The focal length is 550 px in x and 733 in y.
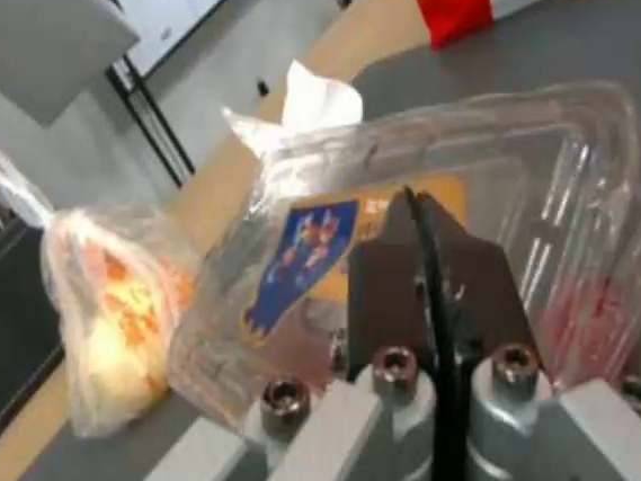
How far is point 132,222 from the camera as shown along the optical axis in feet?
1.111

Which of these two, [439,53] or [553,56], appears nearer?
[553,56]

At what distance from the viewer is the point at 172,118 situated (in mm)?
2952

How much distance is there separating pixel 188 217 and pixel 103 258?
0.820ft

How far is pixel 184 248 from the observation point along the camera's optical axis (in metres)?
0.334

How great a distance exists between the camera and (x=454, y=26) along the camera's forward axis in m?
0.390

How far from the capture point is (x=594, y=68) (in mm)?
253

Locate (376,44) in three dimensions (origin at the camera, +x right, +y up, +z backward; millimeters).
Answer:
(58, 148, -548)

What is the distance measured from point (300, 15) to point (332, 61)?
2.837 m

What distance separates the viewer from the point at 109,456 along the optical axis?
315 millimetres

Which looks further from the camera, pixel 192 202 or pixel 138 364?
pixel 192 202

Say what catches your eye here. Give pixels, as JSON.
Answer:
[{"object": "tray", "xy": [526, 161]}]

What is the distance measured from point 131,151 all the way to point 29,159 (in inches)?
17.50

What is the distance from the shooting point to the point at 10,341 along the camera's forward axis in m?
0.486

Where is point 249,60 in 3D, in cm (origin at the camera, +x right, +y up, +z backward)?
(-39.8, 77.3, -316.1)

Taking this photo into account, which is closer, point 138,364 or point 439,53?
point 138,364

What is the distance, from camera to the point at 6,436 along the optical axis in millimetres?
464

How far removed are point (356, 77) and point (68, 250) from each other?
285mm
